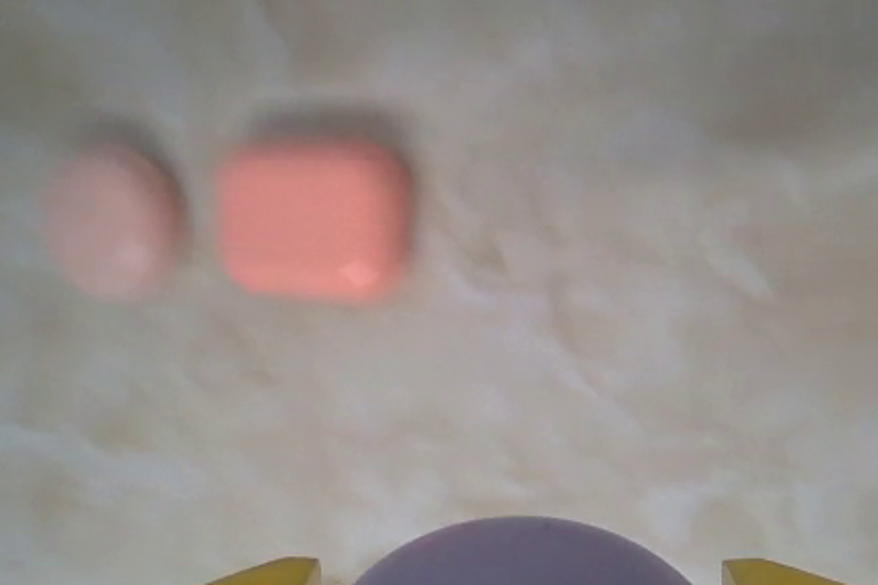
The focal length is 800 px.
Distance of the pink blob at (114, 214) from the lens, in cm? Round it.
24
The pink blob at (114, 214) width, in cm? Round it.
5
